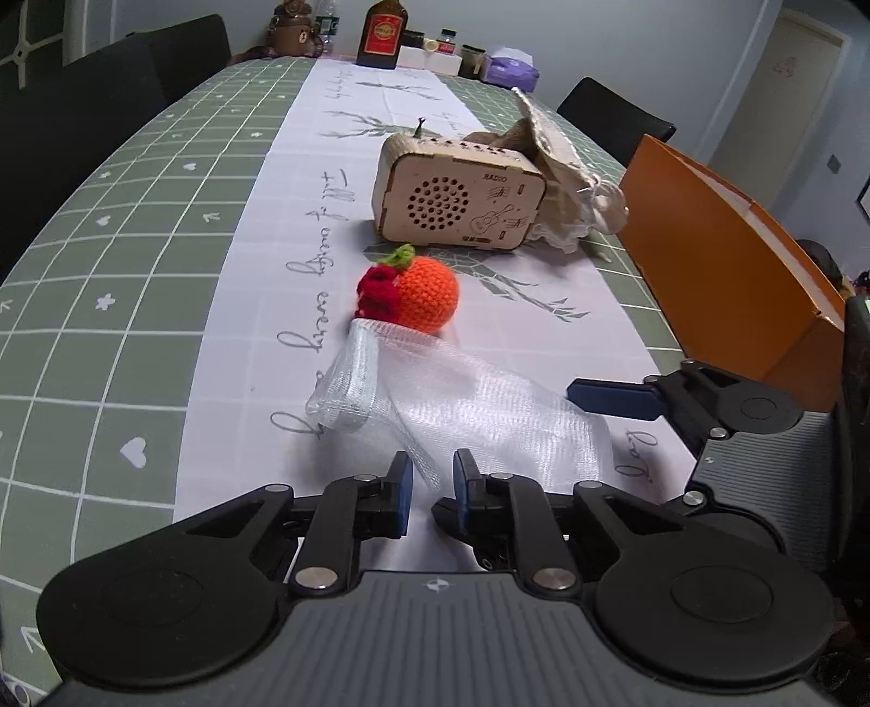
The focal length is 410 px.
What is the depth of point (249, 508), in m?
0.087
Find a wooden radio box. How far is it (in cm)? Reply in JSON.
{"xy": [448, 192], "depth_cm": 25.0}
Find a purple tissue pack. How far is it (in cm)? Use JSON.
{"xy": [505, 72], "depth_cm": 87.0}
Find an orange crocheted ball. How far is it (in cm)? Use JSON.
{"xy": [427, 285], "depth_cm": 19.7}
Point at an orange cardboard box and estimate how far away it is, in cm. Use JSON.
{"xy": [747, 305], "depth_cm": 22.6}
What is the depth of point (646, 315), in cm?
31.0
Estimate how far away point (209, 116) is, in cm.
38.4
